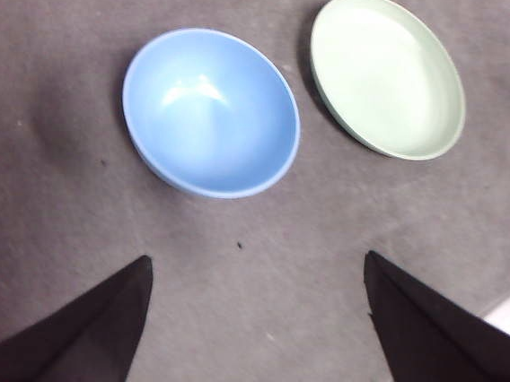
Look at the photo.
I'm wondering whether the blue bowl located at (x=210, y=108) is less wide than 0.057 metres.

No

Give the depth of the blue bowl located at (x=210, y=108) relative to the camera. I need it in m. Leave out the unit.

0.354

